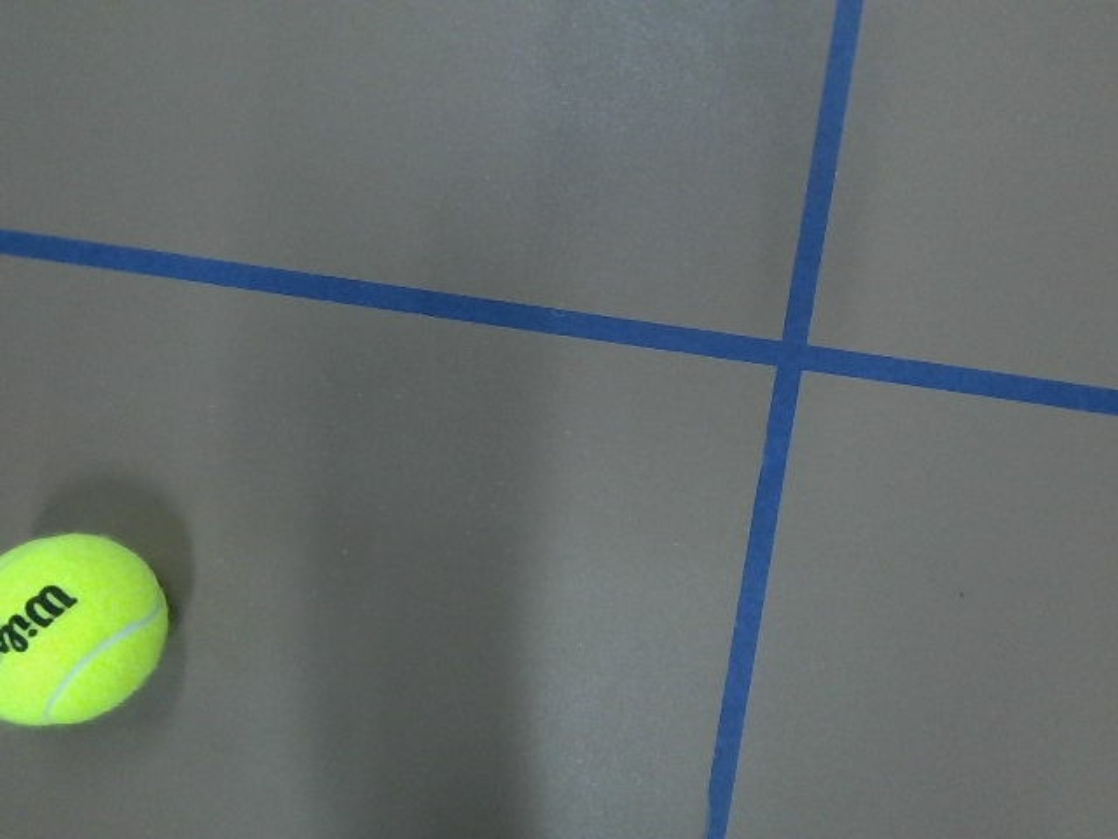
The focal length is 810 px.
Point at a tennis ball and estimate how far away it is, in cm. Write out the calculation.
Pixel: (82, 603)
Edge pixels: (83, 535), (83, 721)
Size in pixels = 721 - 535 = 186 px
Actual size ≈ 6.5 cm
Distance = focal length * actual size / size in pixels = 810 * 6.5 / 186 = 28.3 cm
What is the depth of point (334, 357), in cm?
32.7
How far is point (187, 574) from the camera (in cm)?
33.3
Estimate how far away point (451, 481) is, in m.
0.328
